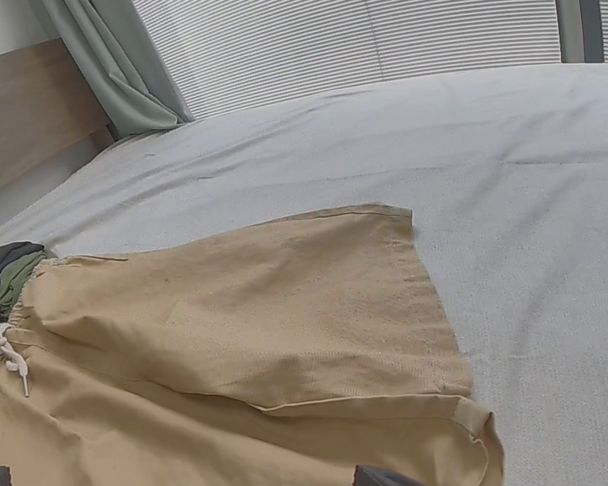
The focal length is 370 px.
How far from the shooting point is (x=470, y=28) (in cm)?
103.1

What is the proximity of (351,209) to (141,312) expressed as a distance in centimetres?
22.8

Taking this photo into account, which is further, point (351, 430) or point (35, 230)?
point (35, 230)

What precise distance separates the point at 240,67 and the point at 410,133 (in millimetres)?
826

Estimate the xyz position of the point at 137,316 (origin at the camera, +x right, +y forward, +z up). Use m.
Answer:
(-0.134, 0.276, -0.059)

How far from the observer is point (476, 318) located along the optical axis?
0.261 meters

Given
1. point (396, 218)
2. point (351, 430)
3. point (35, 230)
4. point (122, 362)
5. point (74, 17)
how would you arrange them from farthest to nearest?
1. point (74, 17)
2. point (35, 230)
3. point (396, 218)
4. point (122, 362)
5. point (351, 430)

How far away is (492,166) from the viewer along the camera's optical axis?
1.518 feet

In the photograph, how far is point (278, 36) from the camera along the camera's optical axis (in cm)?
115.4

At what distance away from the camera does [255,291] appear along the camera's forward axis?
0.304m

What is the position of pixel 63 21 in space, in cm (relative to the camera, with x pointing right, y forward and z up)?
(-74.4, 97.5, 78.8)

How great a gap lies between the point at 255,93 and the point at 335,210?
39.74 inches

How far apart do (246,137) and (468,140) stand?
0.475m

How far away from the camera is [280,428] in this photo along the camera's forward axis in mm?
201

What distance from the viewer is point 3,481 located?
5.9 cm

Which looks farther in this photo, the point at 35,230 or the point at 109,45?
the point at 109,45

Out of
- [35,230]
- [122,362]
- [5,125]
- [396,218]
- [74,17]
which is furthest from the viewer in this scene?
[74,17]

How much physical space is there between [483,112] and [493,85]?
0.233 m

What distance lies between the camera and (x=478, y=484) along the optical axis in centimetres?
14.0

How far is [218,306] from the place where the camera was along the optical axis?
0.290 m

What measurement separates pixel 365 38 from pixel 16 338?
3.931 ft

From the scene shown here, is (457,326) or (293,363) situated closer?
(293,363)

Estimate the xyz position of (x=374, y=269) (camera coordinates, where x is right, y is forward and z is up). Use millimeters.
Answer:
(59, 321, -21)
